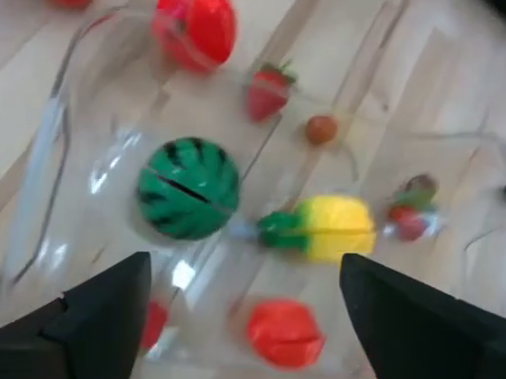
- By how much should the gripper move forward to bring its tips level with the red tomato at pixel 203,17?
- Something like 16.3 cm.
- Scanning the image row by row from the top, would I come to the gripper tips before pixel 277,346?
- Yes.
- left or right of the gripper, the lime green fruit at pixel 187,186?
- Left, as far as I can tell.
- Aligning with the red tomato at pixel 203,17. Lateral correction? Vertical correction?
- That's 1.8 cm left and 9.0 cm up.
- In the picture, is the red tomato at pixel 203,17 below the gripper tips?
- No.
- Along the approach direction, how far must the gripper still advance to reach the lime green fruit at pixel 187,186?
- Approx. 9.9 cm.
